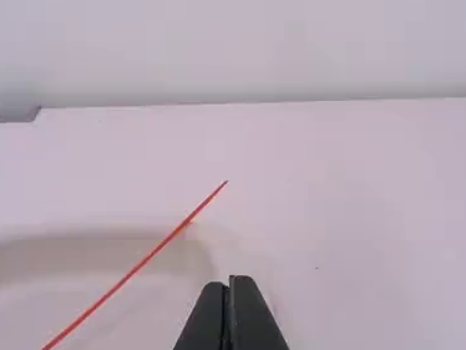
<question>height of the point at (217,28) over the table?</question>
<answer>Measured up from the table, the point at (217,28) is at 8.3 centimetres.</answer>
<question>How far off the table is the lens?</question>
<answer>The camera is 27.1 centimetres above the table.</answer>
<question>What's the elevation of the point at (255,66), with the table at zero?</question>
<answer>Relative to the table, the height of the point at (255,66) is 3.6 centimetres.</answer>
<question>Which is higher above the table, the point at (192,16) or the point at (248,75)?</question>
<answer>The one that's higher is the point at (192,16).</answer>
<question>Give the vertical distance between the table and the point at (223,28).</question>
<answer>Measured up from the table, the point at (223,28) is at 8.3 centimetres.</answer>
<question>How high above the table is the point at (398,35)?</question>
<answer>Measured up from the table, the point at (398,35) is at 7.1 centimetres.</answer>
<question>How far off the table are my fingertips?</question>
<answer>To bring its tips level with the table, the hand must descend 19.3 centimetres.</answer>
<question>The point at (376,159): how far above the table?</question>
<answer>The point at (376,159) is 0.0 centimetres above the table.</answer>
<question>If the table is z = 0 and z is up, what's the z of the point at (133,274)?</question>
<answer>Relative to the table, the height of the point at (133,274) is 0.0 centimetres.</answer>
